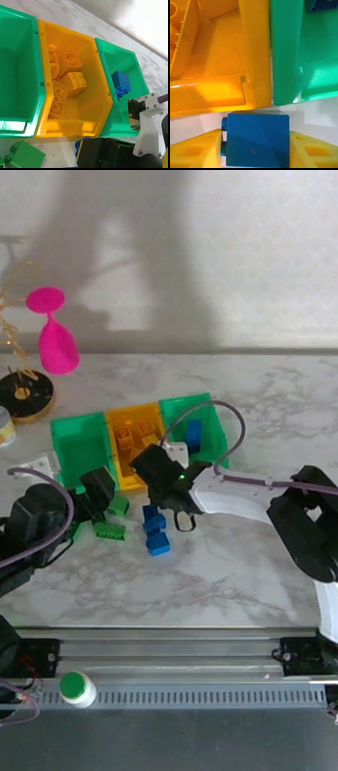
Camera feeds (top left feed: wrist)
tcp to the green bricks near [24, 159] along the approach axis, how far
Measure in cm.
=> Around 10.2 cm to go.
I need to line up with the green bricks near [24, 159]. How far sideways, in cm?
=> From here, 5.5 cm left.
